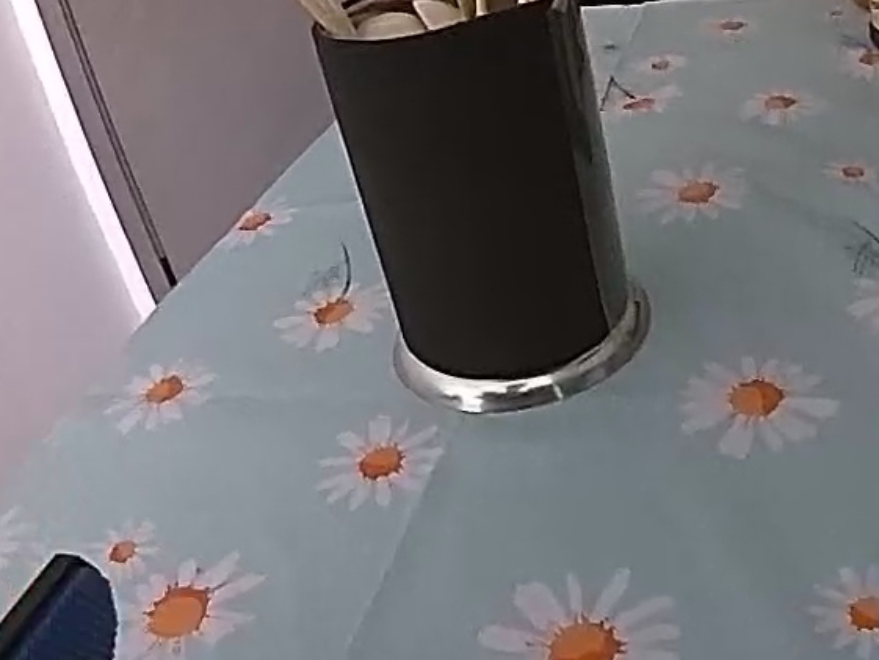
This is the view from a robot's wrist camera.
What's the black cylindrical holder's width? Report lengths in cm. 9.9 cm
